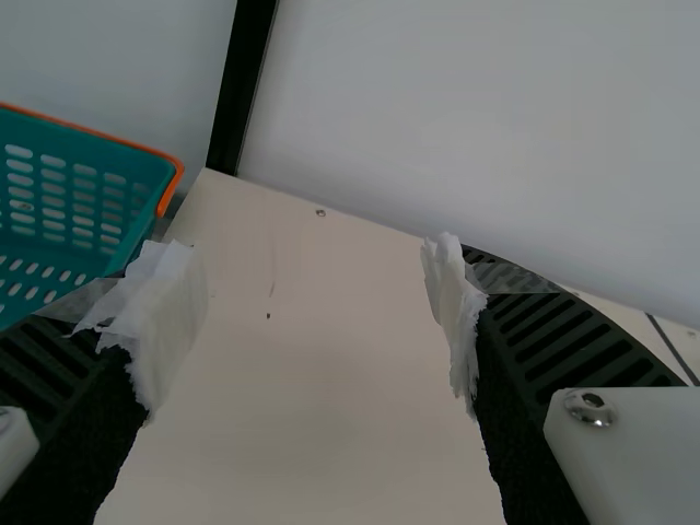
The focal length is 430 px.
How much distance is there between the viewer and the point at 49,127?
1.530 feet

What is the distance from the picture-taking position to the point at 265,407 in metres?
0.37

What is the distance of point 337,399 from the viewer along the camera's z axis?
1.309 feet

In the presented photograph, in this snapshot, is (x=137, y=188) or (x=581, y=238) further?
(x=581, y=238)

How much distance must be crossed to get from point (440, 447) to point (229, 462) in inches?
7.66

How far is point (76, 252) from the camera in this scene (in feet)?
1.84

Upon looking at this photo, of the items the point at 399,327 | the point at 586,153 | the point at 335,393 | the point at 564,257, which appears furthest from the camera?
the point at 564,257

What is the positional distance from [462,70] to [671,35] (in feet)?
0.76

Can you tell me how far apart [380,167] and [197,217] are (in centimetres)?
27.1

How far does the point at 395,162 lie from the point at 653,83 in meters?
0.34

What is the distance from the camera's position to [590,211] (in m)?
0.67

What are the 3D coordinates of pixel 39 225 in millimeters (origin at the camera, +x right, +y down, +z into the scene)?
(-394, -38, 537)

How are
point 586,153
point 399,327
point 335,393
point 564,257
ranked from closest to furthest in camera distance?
point 335,393
point 399,327
point 586,153
point 564,257

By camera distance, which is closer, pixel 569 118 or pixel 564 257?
pixel 569 118

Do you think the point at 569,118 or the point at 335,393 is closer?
the point at 335,393

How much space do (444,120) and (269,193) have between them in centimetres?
25.9

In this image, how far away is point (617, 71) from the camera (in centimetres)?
52.0

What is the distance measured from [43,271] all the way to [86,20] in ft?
1.03

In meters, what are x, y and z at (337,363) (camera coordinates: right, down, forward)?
(-0.013, 0.108, 0.428)

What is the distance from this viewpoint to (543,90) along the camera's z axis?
549 millimetres

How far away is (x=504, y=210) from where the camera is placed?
673mm

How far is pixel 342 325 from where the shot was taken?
0.46 m

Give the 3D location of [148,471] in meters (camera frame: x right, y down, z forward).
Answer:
(-0.144, 0.154, 0.302)
